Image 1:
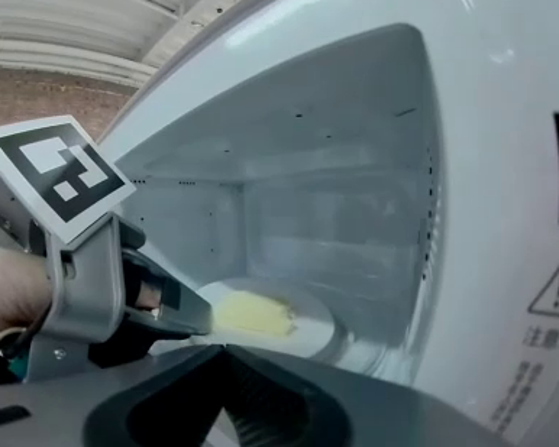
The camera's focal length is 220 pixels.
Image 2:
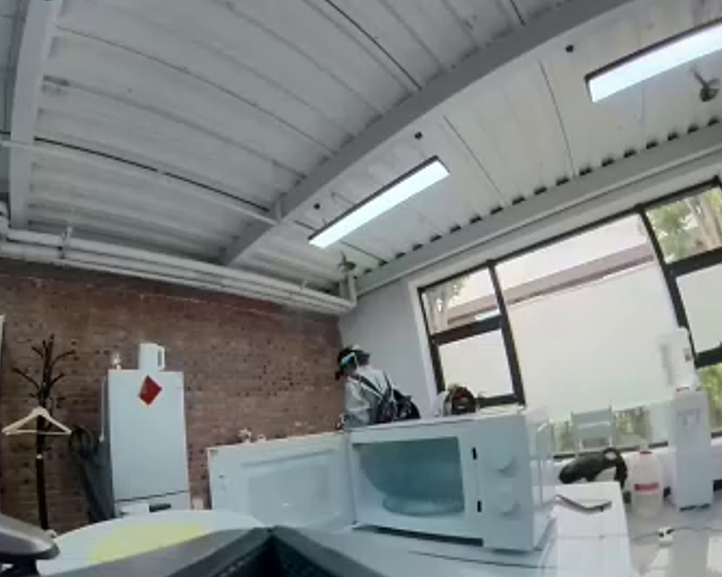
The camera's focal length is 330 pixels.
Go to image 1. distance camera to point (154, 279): 12.2 cm
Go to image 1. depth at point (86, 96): 149.3 cm
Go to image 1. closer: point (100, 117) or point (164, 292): point (164, 292)
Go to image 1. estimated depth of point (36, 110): 110.4 cm
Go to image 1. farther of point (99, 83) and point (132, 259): point (99, 83)
